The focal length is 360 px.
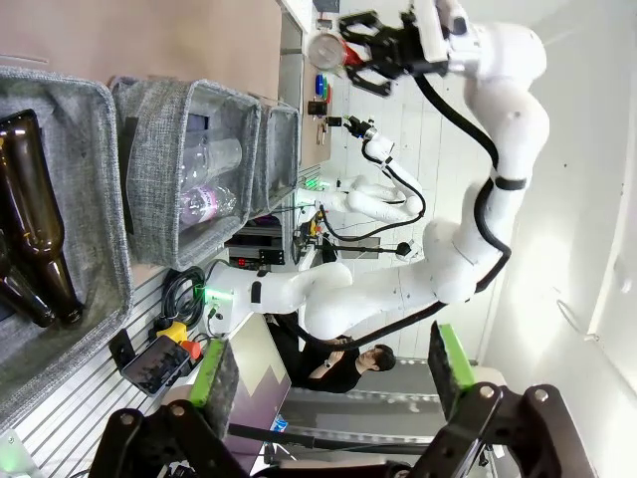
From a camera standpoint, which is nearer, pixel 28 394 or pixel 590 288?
pixel 28 394

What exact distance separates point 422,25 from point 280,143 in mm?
634

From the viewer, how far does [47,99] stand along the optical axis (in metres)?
0.237

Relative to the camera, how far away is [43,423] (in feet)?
1.229

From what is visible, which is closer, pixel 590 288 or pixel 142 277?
pixel 142 277

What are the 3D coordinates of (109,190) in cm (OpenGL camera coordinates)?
(-19.1, 4.9, -28.6)

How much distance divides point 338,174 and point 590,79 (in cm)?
245.5

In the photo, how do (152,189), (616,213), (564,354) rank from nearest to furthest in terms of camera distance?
(152,189), (616,213), (564,354)

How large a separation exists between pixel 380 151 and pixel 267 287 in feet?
4.686

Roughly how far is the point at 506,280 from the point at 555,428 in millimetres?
4024

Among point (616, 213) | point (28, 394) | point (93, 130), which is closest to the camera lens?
point (28, 394)

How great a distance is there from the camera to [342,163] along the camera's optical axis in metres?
3.479

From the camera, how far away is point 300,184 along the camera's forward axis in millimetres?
2254

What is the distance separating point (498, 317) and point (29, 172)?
4.220 metres

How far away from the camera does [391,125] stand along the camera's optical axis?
336.5 centimetres

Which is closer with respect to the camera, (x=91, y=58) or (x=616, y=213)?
(x=91, y=58)

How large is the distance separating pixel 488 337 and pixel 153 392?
4153 millimetres

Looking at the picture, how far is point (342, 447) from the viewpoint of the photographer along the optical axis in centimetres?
55.7

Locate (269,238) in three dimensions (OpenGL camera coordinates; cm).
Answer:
(-32.1, 3.8, -225.0)

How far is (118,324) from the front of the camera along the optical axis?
29.7cm

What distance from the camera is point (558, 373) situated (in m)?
2.187

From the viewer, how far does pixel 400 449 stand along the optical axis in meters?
0.553

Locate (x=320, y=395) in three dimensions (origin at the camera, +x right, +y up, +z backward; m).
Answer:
(0.007, -1.525, -3.420)
